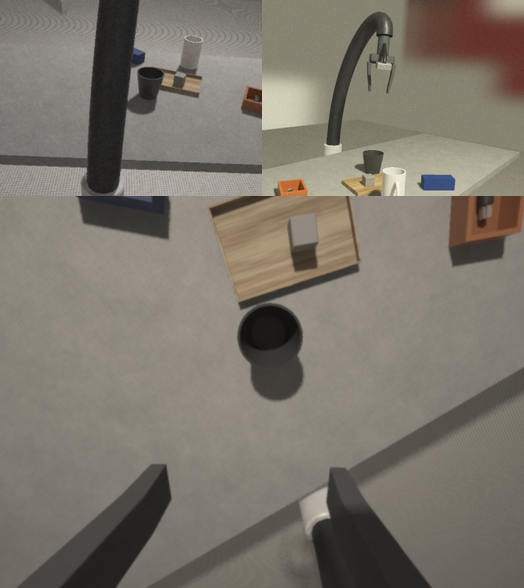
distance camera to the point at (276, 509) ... 49cm
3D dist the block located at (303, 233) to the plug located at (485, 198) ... 25cm
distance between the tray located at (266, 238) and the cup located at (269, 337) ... 13cm
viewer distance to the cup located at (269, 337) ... 39cm
